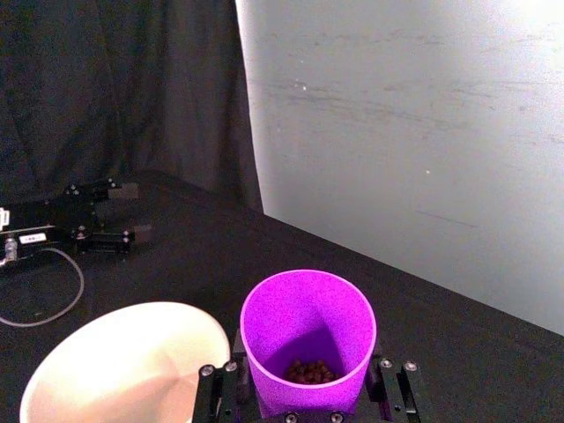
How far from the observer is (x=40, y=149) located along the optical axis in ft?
2.350

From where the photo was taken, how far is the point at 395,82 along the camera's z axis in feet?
2.225

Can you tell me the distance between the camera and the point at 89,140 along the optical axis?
0.782 m

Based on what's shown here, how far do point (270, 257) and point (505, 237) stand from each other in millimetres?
453

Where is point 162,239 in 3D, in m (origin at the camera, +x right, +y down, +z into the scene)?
(-0.191, 0.044, 0.558)

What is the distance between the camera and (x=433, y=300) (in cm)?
40.7

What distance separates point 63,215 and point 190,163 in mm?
590

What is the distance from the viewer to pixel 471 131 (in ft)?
2.020

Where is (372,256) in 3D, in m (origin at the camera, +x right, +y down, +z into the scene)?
(0.227, 0.110, 0.865)

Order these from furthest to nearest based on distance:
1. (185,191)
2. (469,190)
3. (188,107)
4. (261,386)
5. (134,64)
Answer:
(188,107) > (134,64) > (185,191) > (469,190) > (261,386)

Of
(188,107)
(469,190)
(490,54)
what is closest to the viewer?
(490,54)

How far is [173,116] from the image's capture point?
2.885ft

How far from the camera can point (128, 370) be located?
298mm

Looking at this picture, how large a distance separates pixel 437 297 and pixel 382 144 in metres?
0.413

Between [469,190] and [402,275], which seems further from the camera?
[469,190]

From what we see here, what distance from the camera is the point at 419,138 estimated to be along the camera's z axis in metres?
0.683

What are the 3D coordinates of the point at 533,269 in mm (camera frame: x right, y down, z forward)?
(460, 104, 626)

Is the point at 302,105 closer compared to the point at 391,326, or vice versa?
the point at 391,326

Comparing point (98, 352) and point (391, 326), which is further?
point (391, 326)

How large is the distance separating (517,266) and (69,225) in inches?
28.61

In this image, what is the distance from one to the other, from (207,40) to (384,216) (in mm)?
586

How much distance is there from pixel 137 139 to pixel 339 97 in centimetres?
50.2

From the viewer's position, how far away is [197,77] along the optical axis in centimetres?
85.0
